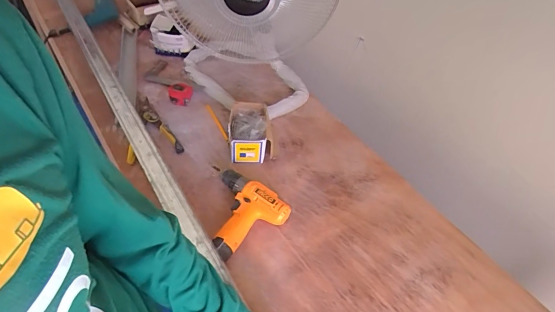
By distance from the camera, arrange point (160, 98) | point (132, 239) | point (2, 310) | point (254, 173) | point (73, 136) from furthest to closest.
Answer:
point (160, 98), point (254, 173), point (132, 239), point (73, 136), point (2, 310)

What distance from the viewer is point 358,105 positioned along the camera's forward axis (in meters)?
1.555

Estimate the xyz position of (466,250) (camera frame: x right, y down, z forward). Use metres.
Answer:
(0.417, 0.209, 0.776)

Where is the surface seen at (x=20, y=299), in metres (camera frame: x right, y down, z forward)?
(-0.143, 0.080, 0.196)

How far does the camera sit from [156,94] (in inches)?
40.99

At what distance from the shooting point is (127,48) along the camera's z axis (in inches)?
45.75

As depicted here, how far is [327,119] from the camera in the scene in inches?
39.35

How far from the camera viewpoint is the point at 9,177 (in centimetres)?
20.1

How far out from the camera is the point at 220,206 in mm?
794

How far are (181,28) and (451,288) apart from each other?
33.53 inches

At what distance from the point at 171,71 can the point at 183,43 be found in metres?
0.097

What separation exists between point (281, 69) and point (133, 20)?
1.893 feet

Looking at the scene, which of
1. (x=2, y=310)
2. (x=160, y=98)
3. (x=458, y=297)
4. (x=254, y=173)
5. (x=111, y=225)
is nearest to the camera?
(x=2, y=310)

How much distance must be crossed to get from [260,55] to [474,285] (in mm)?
840

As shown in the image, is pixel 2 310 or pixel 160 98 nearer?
pixel 2 310

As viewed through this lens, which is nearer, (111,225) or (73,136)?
(73,136)

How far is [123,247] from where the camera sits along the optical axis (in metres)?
0.405

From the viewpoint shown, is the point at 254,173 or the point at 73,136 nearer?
the point at 73,136

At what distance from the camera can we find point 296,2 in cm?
79.7

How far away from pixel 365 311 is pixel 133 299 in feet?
1.438

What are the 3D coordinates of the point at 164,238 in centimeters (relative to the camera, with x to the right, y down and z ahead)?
(-13.9, 10.1, 43.1)

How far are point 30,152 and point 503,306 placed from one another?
82.4cm

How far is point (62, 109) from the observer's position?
27.0 cm
